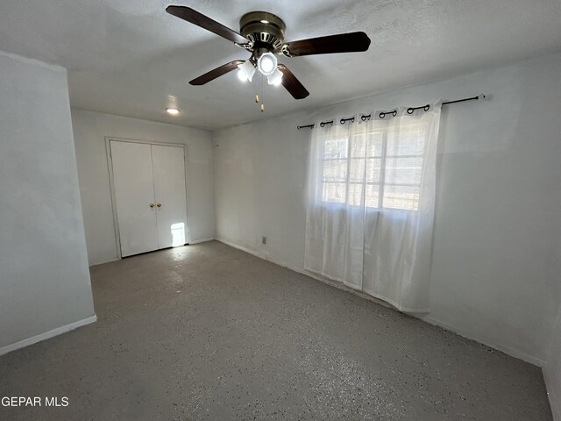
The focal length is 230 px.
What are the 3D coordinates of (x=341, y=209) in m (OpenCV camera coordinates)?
(0.72, -0.02, 2.68)

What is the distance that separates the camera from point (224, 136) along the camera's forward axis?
424 centimetres

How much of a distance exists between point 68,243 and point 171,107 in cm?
190

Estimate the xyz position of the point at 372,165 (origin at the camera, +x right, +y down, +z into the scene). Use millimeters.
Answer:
(966, -471, 2369)

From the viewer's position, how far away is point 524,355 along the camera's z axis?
5.74ft

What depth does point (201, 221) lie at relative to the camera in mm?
4594

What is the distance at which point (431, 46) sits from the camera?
57.7 inches

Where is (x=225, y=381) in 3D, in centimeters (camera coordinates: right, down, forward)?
(-37, 116, 154)

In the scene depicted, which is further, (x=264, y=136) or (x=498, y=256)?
(x=264, y=136)

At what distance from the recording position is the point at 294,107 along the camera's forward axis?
2.86m

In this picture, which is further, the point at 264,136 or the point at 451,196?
the point at 264,136

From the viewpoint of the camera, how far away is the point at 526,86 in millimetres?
1629

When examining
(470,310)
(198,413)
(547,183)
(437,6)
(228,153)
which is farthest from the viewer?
(228,153)

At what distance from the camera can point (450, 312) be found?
2.08 meters

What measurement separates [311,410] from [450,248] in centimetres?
172

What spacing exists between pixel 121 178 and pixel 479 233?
14.7 ft

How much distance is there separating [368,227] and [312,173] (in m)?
0.95

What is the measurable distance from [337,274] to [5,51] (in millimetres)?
3470

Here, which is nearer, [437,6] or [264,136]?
[437,6]

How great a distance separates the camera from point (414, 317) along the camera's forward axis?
2.27 m

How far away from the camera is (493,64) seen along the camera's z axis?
1.69 meters

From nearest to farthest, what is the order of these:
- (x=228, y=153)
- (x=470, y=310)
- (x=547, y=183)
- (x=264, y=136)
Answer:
(x=547, y=183), (x=470, y=310), (x=264, y=136), (x=228, y=153)

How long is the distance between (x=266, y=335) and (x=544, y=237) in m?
2.24
